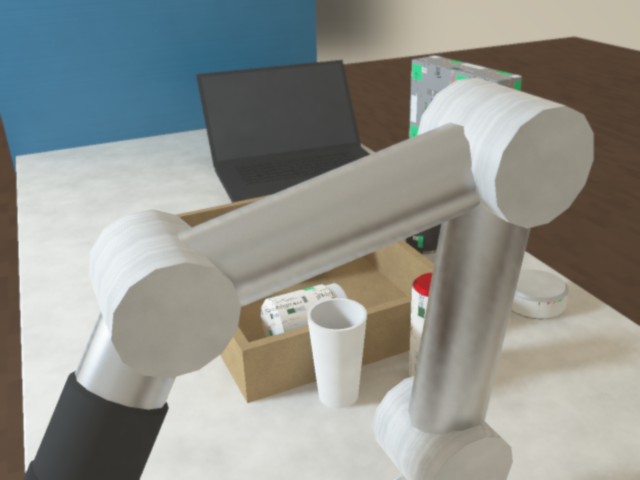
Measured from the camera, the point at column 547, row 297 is 35.3 inches away.
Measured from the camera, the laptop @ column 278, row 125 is 59.1 inches away.
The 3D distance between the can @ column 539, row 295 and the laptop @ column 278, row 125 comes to 31.1 inches.
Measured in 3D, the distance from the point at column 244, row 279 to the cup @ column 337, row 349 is 12.7 inches.
